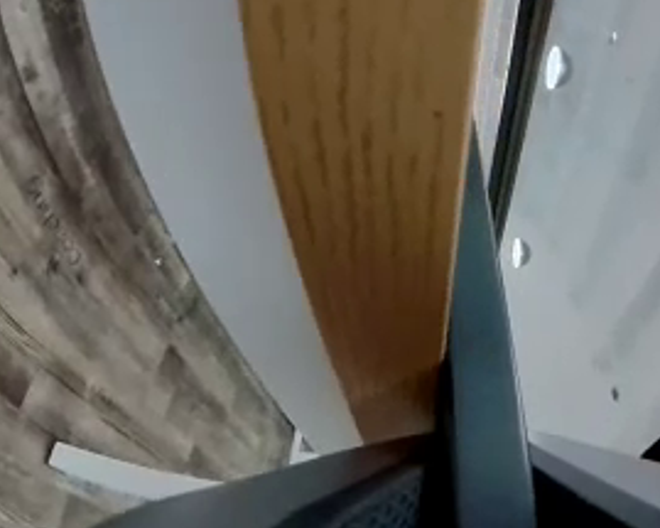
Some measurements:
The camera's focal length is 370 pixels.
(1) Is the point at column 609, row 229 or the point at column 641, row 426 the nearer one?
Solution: the point at column 641, row 426
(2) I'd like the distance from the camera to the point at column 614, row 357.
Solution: 383 cm
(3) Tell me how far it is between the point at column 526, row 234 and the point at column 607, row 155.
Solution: 266 cm
